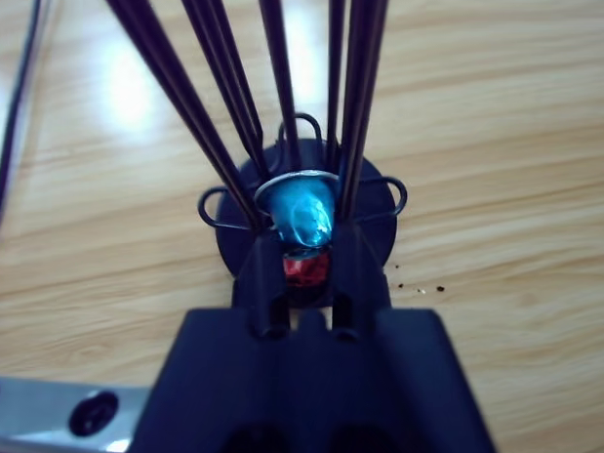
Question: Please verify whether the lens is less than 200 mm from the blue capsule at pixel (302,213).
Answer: yes

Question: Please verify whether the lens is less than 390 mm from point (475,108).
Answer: yes

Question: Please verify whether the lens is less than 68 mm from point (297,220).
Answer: no

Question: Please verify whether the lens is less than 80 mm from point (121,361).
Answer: no

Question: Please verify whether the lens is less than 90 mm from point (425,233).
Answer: no

